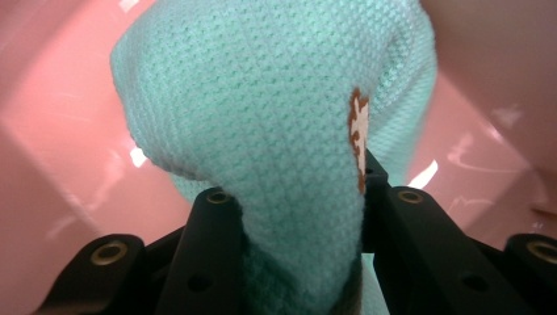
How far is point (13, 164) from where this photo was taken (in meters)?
0.14

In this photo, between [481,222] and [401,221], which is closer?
[401,221]

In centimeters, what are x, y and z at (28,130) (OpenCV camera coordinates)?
(-13.0, -1.4, 14.7)

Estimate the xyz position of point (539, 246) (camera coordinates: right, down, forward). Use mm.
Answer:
(57, 19, 62)

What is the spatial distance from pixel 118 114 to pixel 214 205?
98 mm

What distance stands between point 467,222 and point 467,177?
0.02 meters

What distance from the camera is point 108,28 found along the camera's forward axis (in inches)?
5.49

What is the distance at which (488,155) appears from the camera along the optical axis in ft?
0.42

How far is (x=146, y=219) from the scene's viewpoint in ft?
0.47

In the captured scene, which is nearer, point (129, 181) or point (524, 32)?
point (524, 32)

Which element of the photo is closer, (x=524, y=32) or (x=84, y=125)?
(x=524, y=32)

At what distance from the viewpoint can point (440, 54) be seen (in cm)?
11.2

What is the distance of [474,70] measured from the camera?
0.388 ft

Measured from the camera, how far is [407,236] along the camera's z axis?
0.06 meters

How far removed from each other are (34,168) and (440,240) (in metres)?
0.18

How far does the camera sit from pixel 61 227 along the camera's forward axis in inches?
5.49

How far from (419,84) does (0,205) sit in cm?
18.8
